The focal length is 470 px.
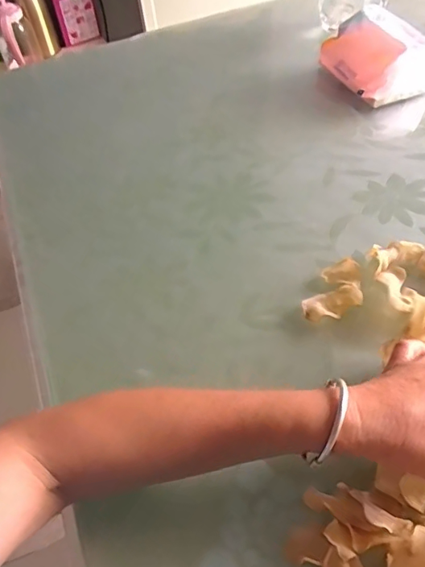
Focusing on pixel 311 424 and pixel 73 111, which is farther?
pixel 73 111

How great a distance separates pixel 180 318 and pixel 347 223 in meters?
0.209

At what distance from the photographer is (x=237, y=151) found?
1.963 ft

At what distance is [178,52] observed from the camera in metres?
0.813

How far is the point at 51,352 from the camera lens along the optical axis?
444 mm

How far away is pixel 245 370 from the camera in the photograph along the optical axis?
40.3cm

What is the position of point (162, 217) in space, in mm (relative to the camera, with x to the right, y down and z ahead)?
(-54, -71, 520)

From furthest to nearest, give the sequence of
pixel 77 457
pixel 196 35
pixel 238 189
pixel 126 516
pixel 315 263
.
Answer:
pixel 196 35, pixel 238 189, pixel 315 263, pixel 126 516, pixel 77 457

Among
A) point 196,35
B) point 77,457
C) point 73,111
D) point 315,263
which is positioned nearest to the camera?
point 77,457

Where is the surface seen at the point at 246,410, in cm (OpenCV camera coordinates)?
(2.1, 7.7, 28.3)

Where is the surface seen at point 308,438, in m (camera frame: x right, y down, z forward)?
(0.056, 0.091, 0.273)

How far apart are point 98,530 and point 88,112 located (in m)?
0.598

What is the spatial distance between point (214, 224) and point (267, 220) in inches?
2.21

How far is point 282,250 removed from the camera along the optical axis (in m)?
0.482

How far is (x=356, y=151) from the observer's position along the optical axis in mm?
586

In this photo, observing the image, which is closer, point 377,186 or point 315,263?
point 315,263

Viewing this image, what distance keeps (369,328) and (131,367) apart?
0.210 m

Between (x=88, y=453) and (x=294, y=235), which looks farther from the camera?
(x=294, y=235)

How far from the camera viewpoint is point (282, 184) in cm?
54.8

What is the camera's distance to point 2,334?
90.0 cm

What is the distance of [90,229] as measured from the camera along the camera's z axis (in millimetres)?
520

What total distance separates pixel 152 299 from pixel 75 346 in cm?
8.7

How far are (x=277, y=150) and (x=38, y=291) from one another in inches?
13.05
